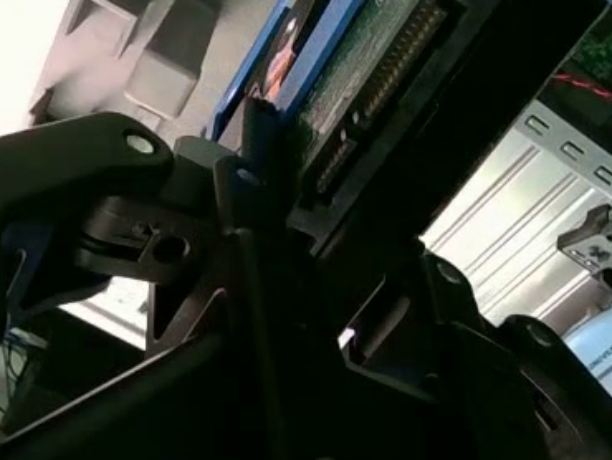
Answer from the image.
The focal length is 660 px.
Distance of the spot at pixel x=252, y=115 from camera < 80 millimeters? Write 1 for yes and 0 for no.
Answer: 0
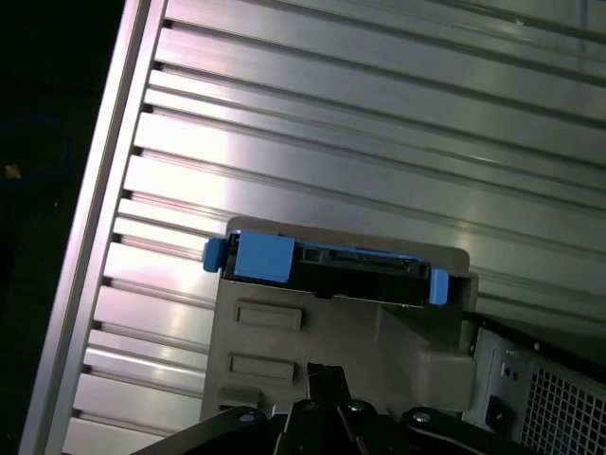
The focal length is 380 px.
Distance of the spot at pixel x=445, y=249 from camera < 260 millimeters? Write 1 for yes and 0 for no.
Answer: 0
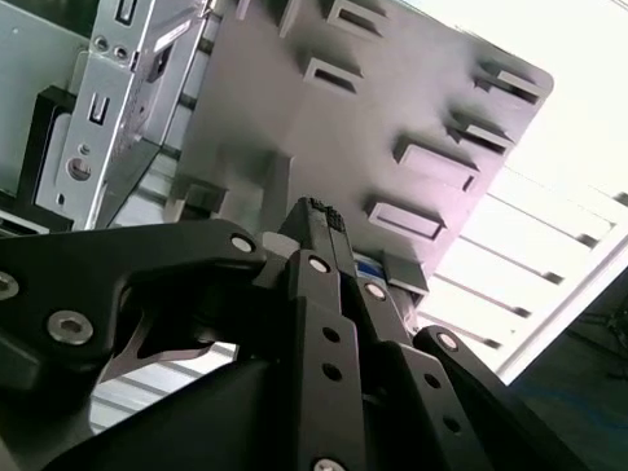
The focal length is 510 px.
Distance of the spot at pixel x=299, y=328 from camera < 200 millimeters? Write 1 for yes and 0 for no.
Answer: 1
